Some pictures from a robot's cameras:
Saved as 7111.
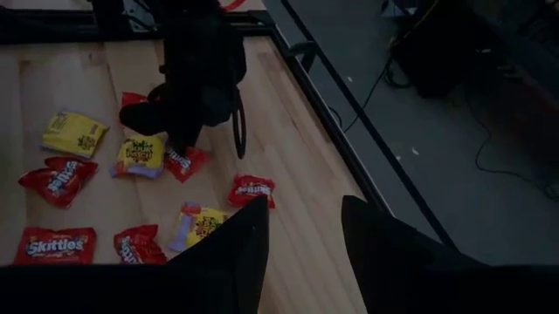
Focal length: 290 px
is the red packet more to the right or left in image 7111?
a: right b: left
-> b
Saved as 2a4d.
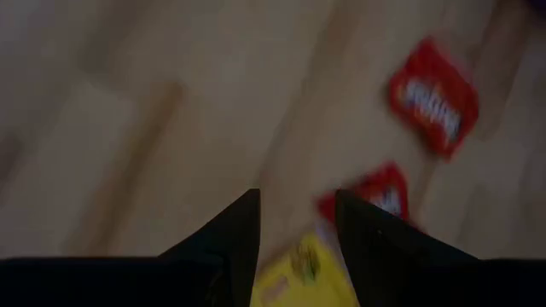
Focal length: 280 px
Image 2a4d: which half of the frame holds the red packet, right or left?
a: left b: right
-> b
